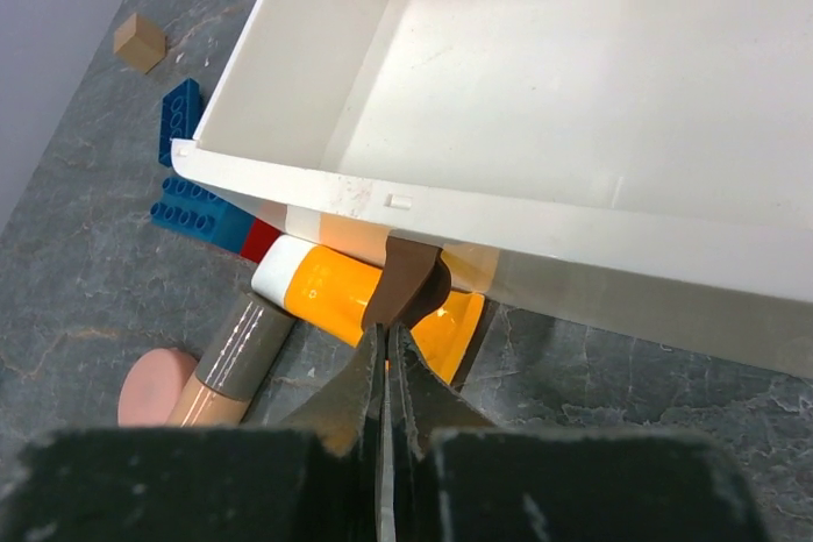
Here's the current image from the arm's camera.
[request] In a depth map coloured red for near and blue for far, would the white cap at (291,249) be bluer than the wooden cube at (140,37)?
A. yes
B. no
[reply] B
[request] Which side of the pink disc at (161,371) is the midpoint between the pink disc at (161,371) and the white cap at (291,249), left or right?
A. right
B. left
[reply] A
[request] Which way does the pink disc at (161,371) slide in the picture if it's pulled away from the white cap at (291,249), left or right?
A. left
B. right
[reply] A
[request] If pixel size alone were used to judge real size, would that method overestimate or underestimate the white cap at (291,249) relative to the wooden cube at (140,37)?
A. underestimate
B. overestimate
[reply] B
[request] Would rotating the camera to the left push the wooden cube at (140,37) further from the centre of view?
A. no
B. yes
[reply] A
